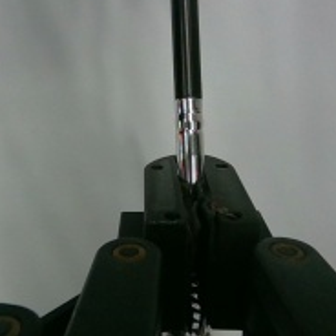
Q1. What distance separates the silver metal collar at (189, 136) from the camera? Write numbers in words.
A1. Ten centimetres.

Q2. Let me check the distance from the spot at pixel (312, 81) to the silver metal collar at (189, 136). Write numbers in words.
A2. Nine centimetres.

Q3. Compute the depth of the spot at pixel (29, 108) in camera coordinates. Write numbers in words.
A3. Seventeen centimetres.

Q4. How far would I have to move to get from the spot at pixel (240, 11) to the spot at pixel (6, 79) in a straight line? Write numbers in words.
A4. Ten centimetres.

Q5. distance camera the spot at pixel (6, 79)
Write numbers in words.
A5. Seventeen centimetres.

